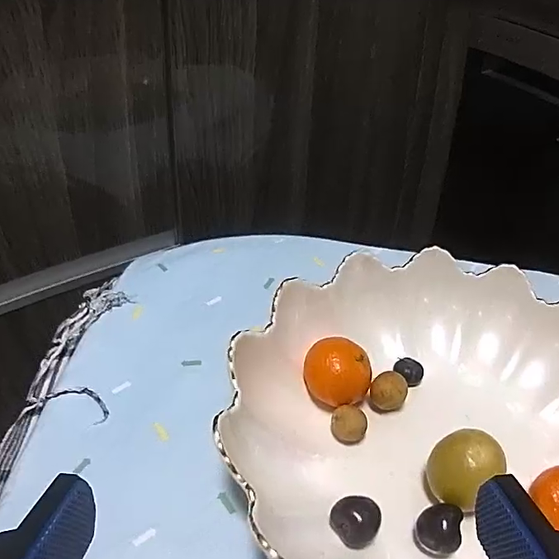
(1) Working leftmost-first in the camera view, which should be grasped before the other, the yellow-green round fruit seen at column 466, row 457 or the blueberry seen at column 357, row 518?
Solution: The blueberry
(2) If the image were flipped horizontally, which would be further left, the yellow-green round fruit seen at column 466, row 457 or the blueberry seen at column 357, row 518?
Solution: The yellow-green round fruit
